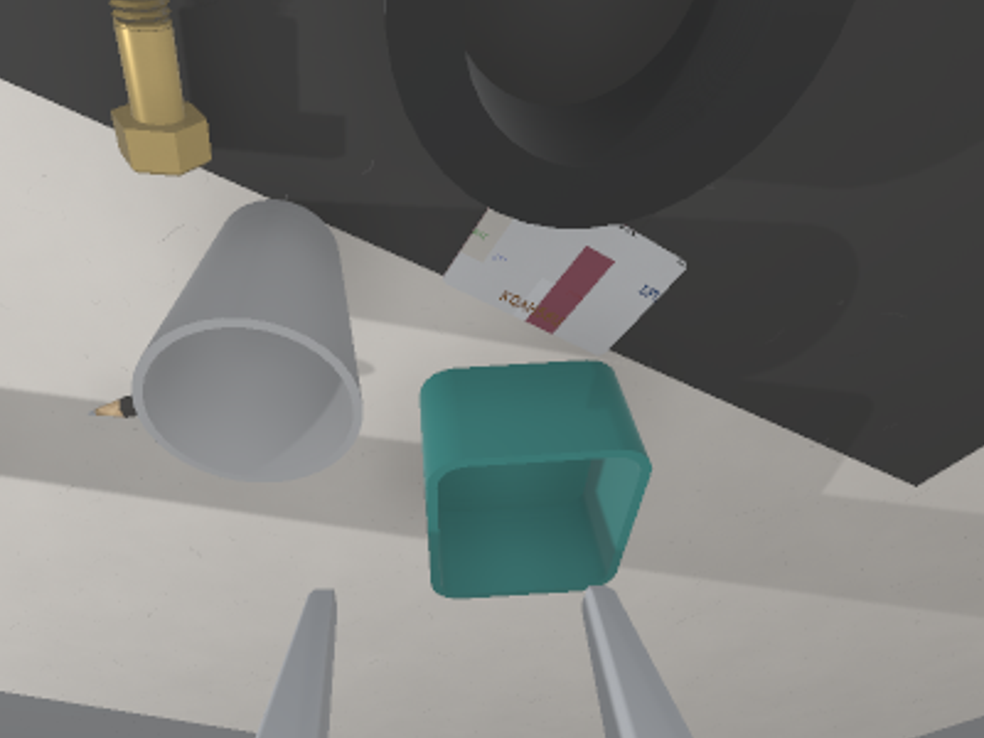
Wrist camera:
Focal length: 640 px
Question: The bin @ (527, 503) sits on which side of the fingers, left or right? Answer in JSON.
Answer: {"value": "right"}

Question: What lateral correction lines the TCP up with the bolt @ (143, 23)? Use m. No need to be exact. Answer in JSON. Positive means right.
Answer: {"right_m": -0.08}

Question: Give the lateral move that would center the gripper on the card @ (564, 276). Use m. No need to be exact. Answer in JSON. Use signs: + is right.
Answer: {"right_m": 0.05}

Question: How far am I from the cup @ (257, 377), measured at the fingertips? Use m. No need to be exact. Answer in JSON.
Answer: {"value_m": 0.14}

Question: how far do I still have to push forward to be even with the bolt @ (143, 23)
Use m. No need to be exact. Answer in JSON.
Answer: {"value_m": 0.14}

